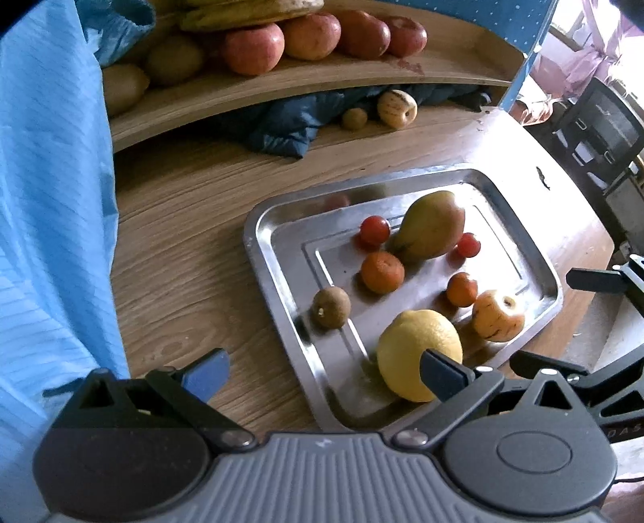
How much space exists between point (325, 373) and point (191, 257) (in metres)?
0.14

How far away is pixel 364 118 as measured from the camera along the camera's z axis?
0.31m

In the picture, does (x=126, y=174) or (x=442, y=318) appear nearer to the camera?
(x=442, y=318)

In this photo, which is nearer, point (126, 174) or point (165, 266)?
point (165, 266)

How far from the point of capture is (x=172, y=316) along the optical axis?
0.643 ft

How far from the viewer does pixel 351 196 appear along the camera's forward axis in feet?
0.86

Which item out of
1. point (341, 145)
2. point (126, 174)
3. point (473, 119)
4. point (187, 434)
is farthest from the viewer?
point (473, 119)

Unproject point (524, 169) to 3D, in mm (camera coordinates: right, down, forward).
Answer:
(311, -168, 370)

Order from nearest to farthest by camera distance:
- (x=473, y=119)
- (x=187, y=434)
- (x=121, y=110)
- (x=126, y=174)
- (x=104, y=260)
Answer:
1. (x=187, y=434)
2. (x=104, y=260)
3. (x=121, y=110)
4. (x=126, y=174)
5. (x=473, y=119)

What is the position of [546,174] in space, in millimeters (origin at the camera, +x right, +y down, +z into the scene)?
(373, -172, 383)

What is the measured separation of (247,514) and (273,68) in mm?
332

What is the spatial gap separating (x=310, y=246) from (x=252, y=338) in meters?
0.09

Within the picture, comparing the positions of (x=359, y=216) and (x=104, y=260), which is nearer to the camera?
(x=104, y=260)

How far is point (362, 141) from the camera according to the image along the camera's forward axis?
31.5 cm

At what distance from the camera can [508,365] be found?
0.22 metres

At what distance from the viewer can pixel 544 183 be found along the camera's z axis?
1.210 feet

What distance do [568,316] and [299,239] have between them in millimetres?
320

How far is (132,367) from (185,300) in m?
0.07

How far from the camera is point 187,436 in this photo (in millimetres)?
56

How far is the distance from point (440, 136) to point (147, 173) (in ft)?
1.18

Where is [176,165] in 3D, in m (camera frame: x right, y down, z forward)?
(-0.148, -0.111, 0.256)

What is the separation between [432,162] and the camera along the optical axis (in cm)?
32.4

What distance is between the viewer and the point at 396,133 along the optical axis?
0.34 m
